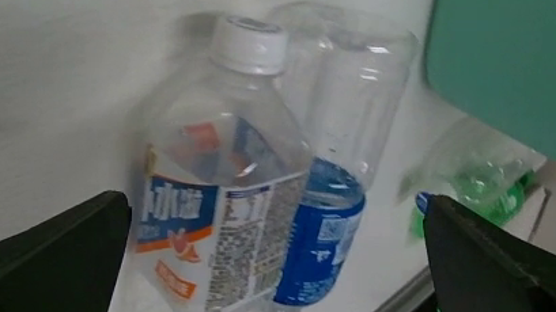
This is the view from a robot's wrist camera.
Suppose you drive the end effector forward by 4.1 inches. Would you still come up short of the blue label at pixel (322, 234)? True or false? false
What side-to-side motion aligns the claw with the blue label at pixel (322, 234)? 21 millimeters right
